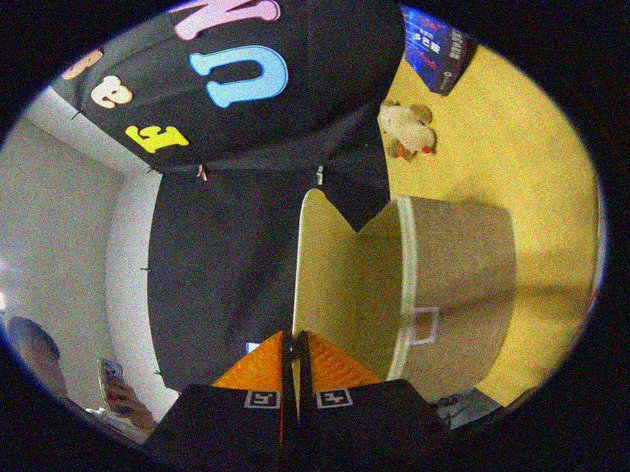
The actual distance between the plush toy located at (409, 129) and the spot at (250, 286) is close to 42.0 in.
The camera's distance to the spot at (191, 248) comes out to 47.0 in.
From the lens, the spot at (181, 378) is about 40.9 in away.
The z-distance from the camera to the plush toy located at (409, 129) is 15.1 in.
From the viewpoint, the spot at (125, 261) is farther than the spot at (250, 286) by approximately 13.7 in.
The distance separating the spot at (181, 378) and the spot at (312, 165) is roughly 77.1 in.
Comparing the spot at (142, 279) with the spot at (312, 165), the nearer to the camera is the spot at (312, 165).
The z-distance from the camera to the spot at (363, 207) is 40.7 in.
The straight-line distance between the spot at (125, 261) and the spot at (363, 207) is 82.8 in.
